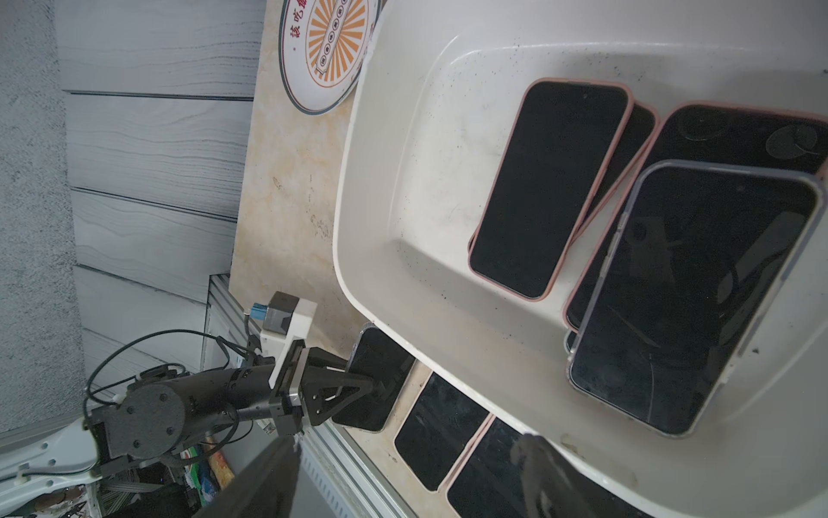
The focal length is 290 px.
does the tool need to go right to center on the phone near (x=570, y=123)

Yep

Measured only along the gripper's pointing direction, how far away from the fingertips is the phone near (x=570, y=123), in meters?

0.160 m

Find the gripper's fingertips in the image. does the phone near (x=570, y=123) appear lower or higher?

Higher

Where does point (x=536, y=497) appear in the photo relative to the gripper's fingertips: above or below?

Below

